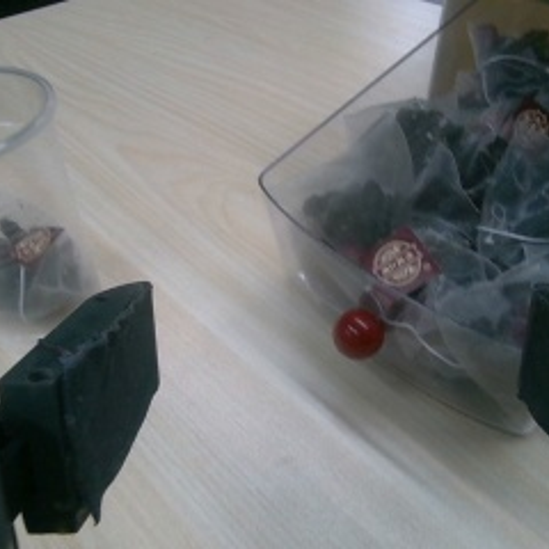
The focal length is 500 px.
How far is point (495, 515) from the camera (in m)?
0.16
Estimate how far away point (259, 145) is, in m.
0.31
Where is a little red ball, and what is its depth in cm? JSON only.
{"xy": [357, 330], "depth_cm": 16.5}
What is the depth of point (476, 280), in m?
0.15
